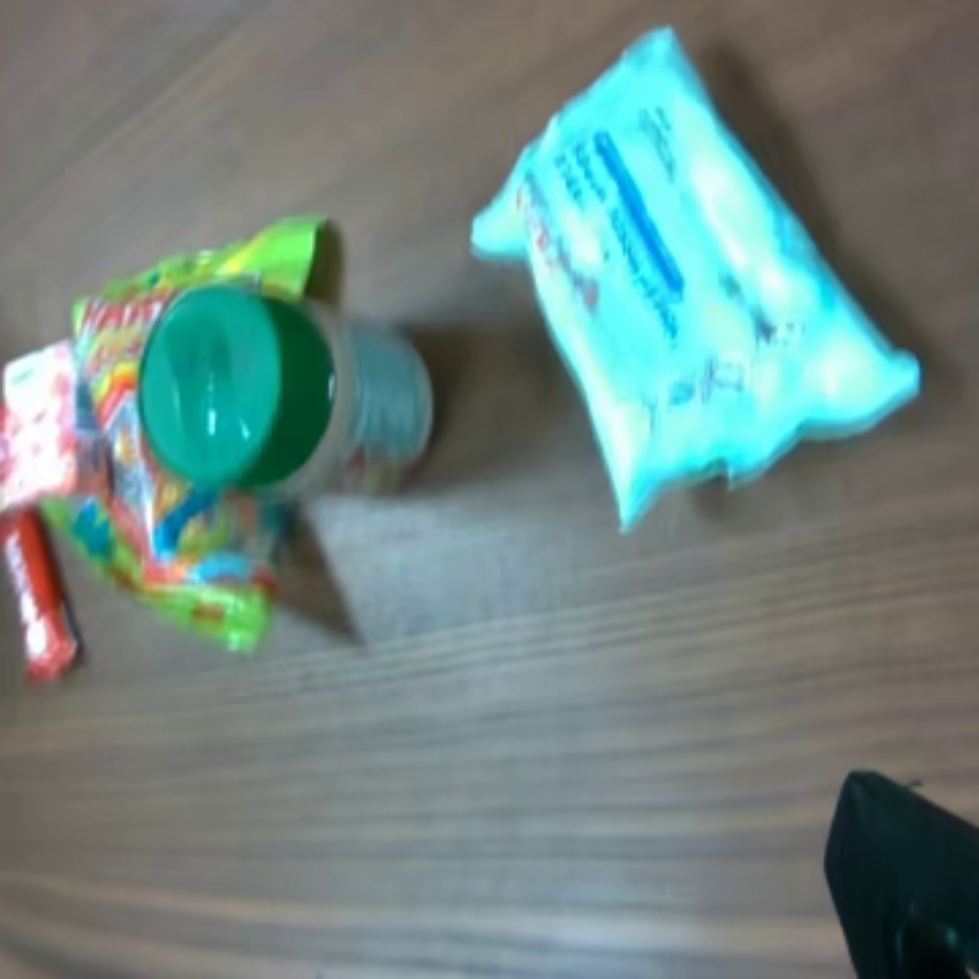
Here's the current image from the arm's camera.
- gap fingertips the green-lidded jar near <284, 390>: 17.7 centimeters
